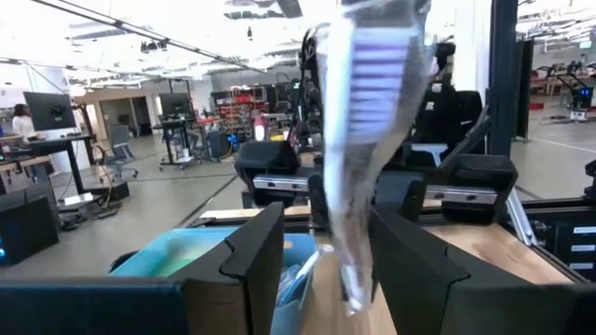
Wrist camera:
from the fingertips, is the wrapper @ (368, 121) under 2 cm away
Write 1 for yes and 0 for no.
0
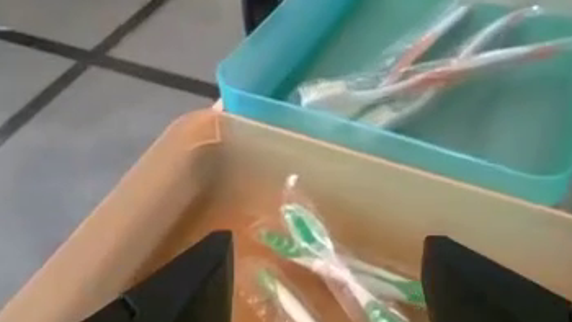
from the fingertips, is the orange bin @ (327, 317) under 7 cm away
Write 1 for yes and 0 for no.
0
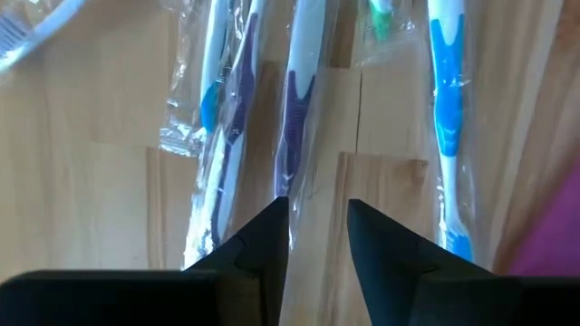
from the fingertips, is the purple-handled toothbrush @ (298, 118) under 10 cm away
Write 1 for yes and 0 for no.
1
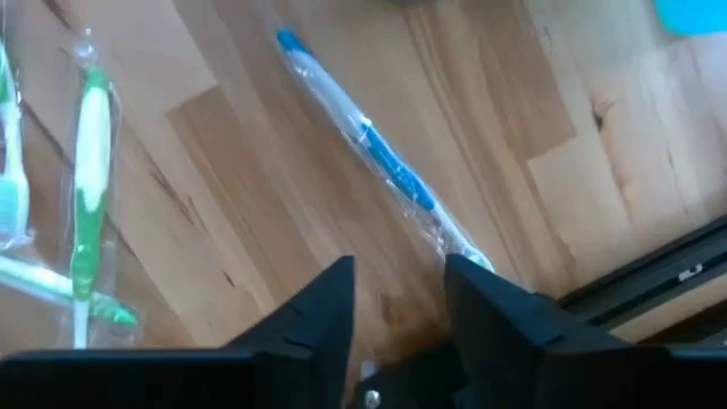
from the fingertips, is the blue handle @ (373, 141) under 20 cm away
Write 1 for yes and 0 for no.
1
